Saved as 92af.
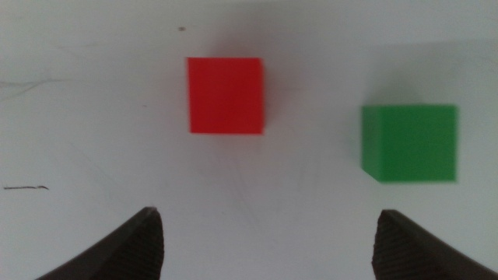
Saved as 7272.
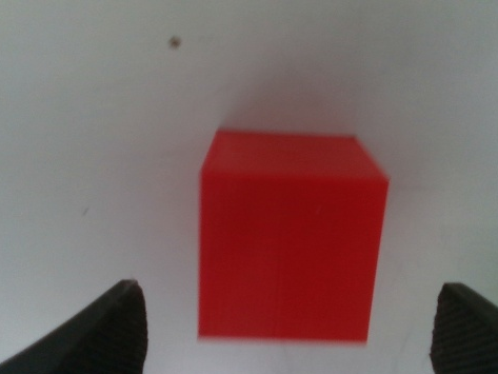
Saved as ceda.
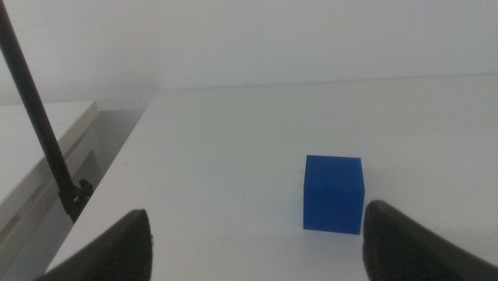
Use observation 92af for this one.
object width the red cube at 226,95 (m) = 0.049
